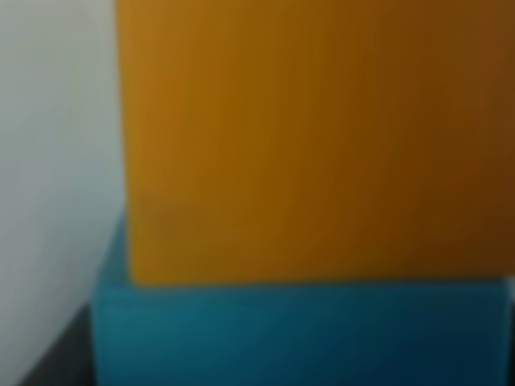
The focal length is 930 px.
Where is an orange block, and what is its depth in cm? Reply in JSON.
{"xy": [345, 19], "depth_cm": 8.7}
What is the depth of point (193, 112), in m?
0.090
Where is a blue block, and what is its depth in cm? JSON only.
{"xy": [323, 380], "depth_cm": 9.9}
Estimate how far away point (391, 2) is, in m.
0.087
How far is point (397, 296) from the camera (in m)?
0.096
